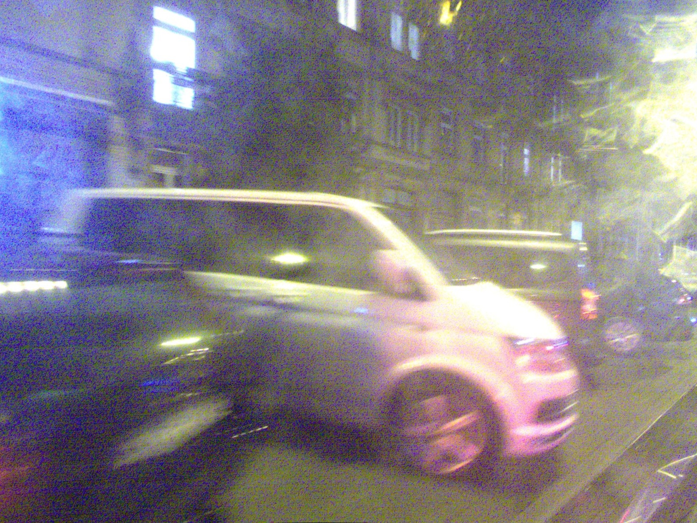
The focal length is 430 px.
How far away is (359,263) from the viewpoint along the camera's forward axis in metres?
3.08

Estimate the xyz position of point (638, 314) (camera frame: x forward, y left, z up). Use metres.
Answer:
(7.00, -4.50, -0.79)

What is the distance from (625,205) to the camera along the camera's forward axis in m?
33.8

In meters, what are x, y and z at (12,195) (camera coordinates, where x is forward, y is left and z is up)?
(8.72, 7.08, 1.33)

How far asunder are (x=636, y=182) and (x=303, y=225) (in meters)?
45.0

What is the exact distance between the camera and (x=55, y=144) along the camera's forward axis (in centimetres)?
939

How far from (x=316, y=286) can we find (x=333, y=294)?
5.4 inches

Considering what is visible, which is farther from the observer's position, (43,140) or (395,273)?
(43,140)

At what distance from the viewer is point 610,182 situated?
3479cm

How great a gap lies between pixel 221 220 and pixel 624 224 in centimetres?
4089

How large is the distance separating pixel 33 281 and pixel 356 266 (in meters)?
2.05

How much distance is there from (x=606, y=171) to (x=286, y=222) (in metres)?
36.7

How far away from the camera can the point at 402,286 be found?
9.61 feet

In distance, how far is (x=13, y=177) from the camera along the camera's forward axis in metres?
8.66

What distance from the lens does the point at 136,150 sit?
10309 mm

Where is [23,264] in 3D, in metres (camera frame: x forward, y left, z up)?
(1.32, 1.03, -0.01)

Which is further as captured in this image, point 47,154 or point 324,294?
point 47,154

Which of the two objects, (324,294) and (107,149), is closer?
(324,294)

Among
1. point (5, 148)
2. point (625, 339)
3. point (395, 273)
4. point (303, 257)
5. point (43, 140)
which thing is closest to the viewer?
point (395, 273)

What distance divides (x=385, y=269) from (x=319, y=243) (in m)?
0.79

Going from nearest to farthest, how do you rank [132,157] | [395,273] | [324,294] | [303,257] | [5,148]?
[395,273], [324,294], [303,257], [5,148], [132,157]

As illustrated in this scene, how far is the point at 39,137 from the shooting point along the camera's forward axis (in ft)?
30.2

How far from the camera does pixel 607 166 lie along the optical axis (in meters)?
33.7
